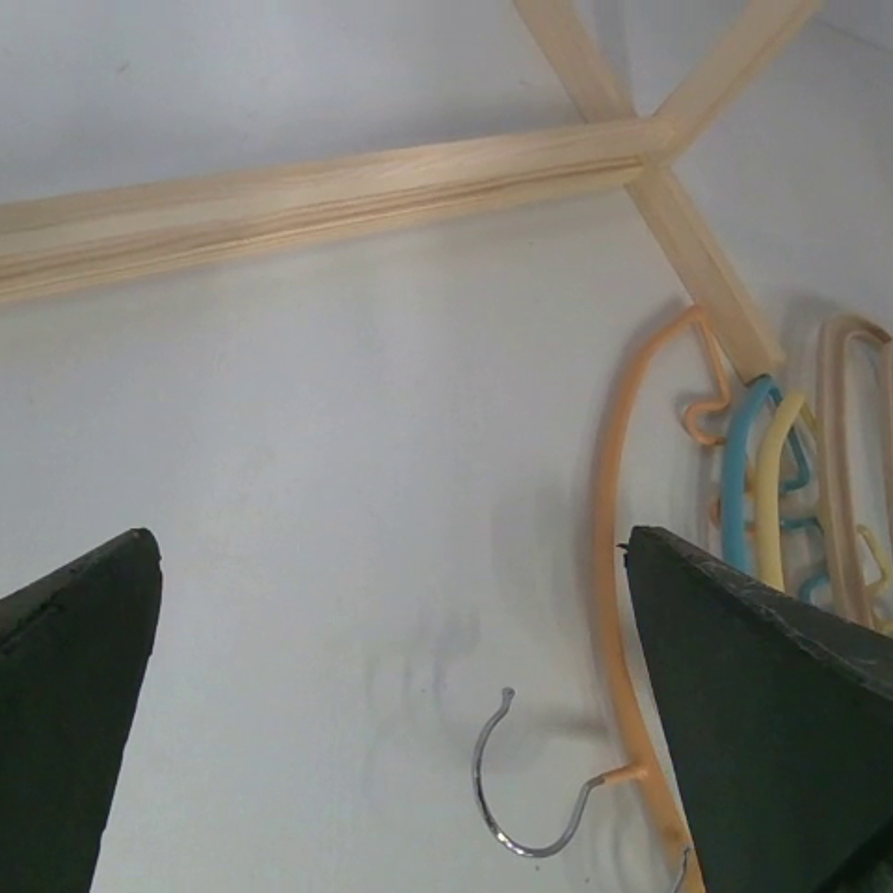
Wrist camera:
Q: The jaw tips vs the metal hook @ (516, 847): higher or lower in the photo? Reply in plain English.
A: The jaw tips are higher in the photo.
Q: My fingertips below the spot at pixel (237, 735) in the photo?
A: No.
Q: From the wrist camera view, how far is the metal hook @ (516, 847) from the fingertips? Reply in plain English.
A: Measured from the fingertips, the metal hook @ (516, 847) is 0.193 metres away.
